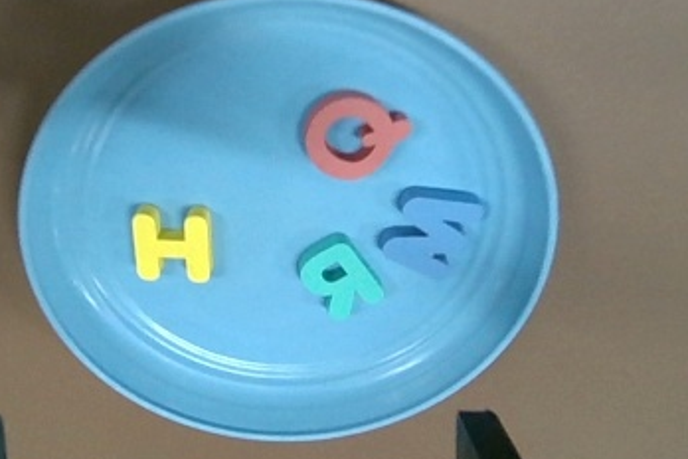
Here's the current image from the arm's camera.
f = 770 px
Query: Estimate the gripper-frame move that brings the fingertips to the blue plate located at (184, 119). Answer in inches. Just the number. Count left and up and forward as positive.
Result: (0.9, 2.1, 4.9)
